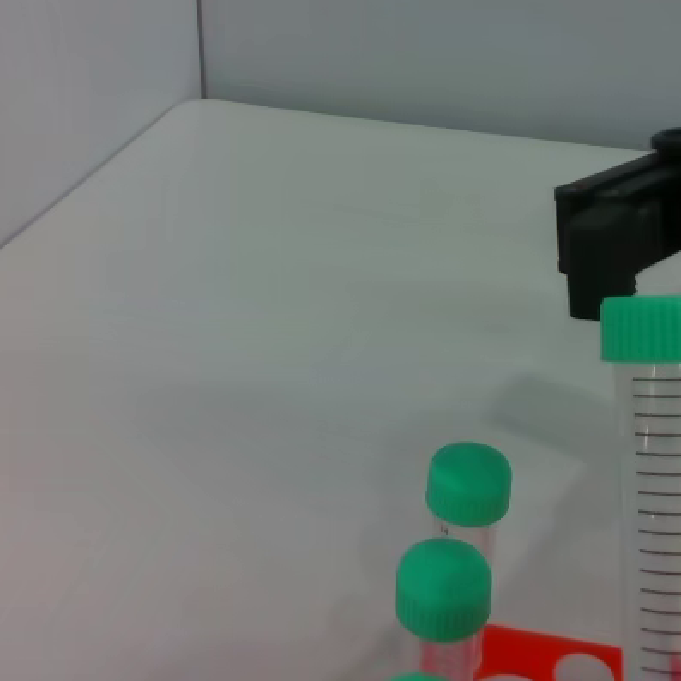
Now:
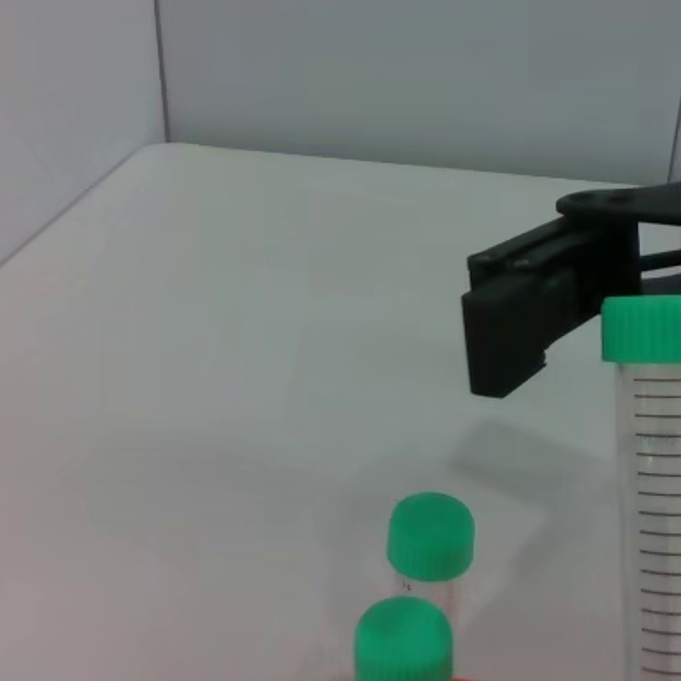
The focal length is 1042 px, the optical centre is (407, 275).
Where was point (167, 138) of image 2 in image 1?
[203, 94]
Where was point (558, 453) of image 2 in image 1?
[593, 407]
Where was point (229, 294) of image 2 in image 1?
[267, 248]
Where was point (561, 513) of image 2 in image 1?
[596, 466]
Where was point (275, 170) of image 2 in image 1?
[312, 126]
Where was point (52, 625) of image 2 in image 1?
[100, 565]
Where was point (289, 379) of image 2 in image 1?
[327, 333]
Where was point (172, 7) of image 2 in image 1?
out of view
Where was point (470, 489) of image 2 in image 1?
[506, 442]
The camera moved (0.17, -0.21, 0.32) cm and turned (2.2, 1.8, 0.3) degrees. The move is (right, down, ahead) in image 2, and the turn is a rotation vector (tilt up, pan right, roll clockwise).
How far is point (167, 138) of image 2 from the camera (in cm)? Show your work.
In image 1: (203, 94)
Lens distortion: small
With the camera's turn undone = (203, 94) rotated by (-2.2, -1.8, -0.3) degrees = (169, 135)
Disparity in y = 135 − 138 = -3 px, too small to triangulate
Depth ≈ 82.0 cm
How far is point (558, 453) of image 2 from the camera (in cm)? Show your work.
In image 1: (593, 407)
Lens distortion: small
With the camera's turn undone = (593, 407) rotated by (-2.2, -1.8, -0.3) degrees = (561, 446)
Disparity in y = 446 − 453 = -7 px, too small to triangulate
Depth ≈ 47.5 cm
